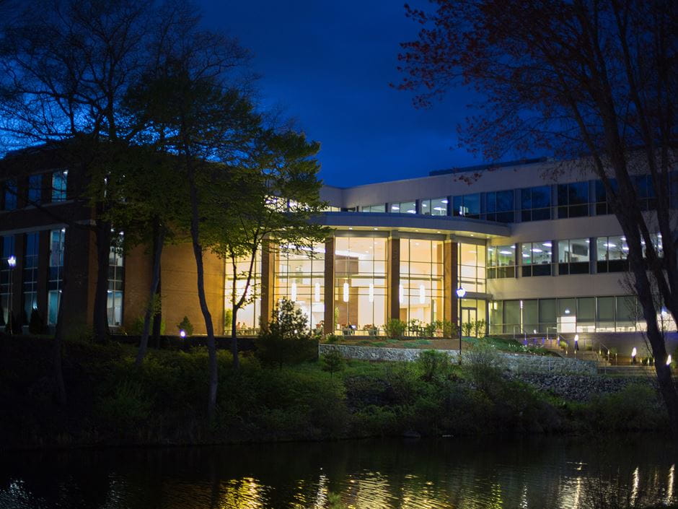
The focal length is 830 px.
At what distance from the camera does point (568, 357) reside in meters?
45.3

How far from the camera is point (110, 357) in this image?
97.9 feet

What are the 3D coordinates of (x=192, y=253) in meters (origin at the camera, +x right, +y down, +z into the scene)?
(-8.62, -0.04, 48.88)

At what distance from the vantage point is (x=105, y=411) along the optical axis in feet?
82.1

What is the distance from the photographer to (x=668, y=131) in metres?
11.5

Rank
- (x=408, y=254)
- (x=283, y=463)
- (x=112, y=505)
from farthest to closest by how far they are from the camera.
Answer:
(x=408, y=254) → (x=283, y=463) → (x=112, y=505)

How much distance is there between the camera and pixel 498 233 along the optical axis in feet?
182

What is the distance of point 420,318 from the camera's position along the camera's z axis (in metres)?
51.7

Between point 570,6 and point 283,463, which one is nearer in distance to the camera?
point 570,6

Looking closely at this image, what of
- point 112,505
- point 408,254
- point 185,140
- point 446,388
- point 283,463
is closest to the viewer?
point 112,505

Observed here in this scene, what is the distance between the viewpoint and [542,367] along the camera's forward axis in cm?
3912

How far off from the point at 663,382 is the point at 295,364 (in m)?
23.5

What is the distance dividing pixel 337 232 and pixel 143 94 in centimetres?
2567

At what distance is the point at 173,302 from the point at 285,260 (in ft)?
24.8

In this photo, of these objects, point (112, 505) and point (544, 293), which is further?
point (544, 293)

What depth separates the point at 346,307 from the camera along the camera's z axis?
167 ft

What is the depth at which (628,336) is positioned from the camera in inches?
1951

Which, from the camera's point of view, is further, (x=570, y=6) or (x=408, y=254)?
(x=408, y=254)

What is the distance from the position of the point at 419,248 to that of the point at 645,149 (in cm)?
4063

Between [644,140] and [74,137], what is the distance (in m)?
21.8

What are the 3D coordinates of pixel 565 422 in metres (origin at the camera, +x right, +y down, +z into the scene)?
(9.15, 6.78, 33.41)

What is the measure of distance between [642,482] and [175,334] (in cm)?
3323

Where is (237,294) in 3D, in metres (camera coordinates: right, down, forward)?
(-6.28, 2.50, 51.31)
